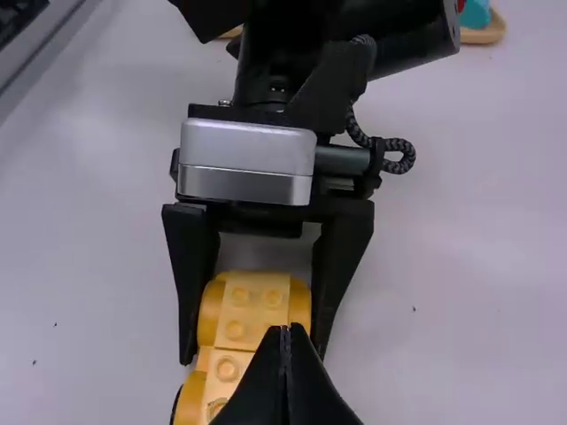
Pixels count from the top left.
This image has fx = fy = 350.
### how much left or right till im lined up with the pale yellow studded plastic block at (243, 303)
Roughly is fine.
2 cm to the left

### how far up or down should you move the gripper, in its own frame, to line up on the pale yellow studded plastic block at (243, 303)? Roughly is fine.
4 cm down

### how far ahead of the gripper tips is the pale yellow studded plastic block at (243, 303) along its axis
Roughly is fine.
6 cm

